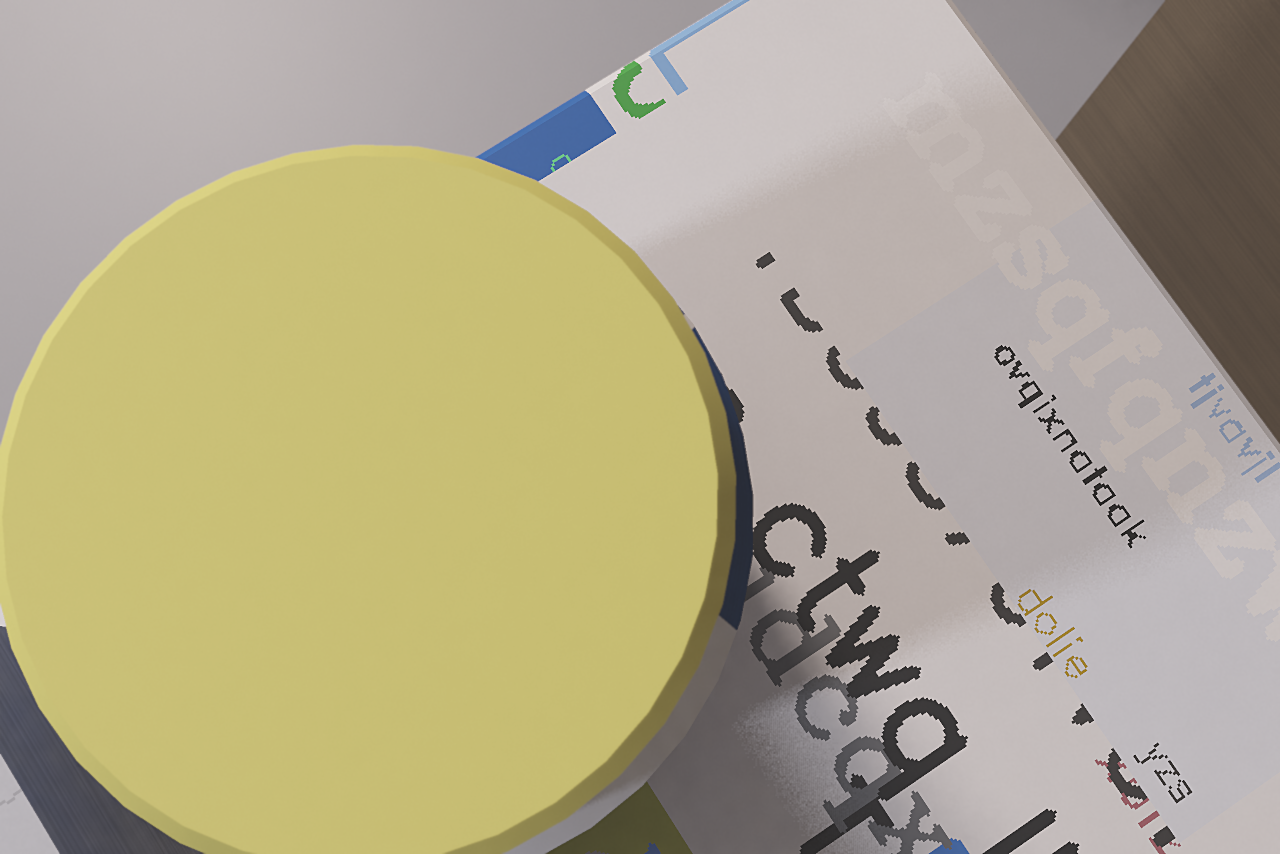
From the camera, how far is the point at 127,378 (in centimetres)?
14.4

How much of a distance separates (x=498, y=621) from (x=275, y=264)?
0.04m

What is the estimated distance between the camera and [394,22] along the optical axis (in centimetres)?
99.2

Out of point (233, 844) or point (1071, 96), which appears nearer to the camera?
point (233, 844)

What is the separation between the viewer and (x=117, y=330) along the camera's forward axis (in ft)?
0.48

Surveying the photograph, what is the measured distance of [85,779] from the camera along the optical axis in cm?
19.3

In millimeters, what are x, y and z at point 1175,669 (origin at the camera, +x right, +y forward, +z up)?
(95, 251, -43)

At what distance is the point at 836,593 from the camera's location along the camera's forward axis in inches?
9.95

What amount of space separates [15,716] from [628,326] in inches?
4.04

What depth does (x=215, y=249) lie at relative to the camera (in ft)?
0.48

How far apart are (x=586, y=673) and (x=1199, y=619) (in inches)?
6.10

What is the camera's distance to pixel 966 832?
0.806 ft

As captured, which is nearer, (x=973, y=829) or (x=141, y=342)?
(x=141, y=342)

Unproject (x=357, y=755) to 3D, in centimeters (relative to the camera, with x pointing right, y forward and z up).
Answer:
(-2.8, 13.8, -3.2)

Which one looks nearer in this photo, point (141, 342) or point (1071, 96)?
point (141, 342)

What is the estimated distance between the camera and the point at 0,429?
941 mm

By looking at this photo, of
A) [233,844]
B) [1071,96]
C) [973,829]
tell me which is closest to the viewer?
[233,844]

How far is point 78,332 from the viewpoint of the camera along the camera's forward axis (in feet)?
0.47

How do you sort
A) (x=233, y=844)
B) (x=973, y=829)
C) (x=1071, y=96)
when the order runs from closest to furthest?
1. (x=233, y=844)
2. (x=973, y=829)
3. (x=1071, y=96)

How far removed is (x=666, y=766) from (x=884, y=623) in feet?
0.15

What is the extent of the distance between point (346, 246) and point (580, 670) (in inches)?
1.97

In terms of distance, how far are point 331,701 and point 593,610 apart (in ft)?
0.09

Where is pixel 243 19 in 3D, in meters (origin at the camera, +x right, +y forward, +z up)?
(-0.279, 0.992, 0.287)
